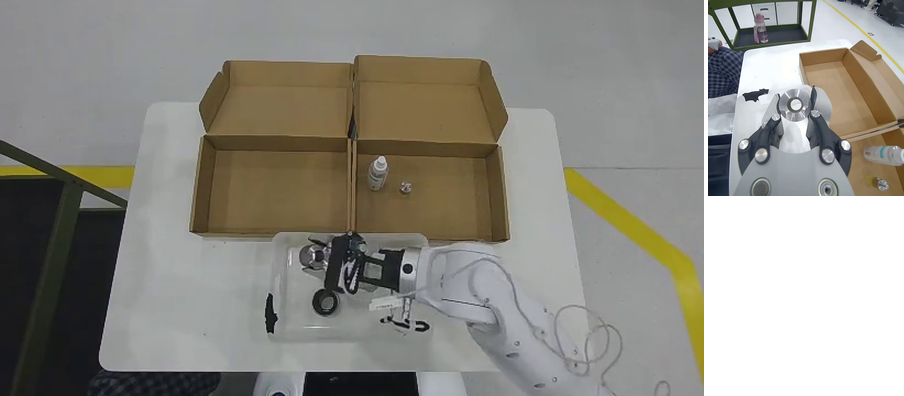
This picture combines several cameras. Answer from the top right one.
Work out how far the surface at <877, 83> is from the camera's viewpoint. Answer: approx. 30.7 centimeters
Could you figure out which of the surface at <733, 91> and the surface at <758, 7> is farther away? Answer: the surface at <758, 7>
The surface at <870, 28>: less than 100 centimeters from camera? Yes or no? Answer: no
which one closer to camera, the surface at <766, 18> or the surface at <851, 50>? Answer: the surface at <851, 50>
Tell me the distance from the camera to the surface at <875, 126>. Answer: approx. 29.4 centimeters
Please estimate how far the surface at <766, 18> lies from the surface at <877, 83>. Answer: approx. 202.9 centimeters
